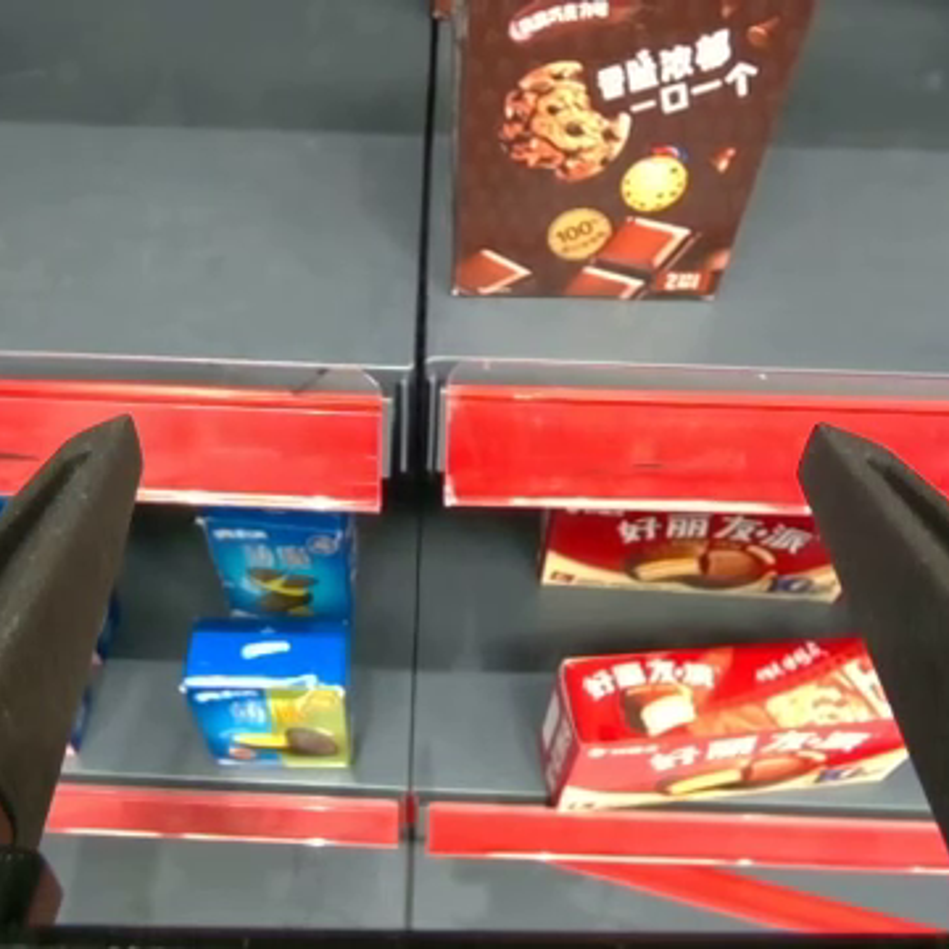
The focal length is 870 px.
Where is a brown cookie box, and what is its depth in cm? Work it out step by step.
Position in the image: (633, 133)
Edge pixels: (457, 150), (765, 150)
Size in pixels = 765 − 457 = 308 px
Actual size ≈ 9.7 cm
Distance from the camera = focal length × actual size / size in pixels = 870 × 9.7 / 308 = 27.4 cm
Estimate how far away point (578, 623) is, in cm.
67.0
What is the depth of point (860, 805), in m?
0.580
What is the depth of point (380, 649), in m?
0.655
